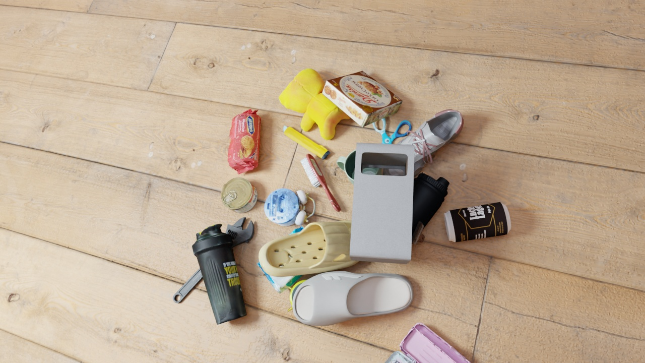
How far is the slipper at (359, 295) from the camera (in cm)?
97.8
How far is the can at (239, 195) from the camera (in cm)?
117.6
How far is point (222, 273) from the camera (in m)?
1.04
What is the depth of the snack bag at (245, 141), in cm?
120.7
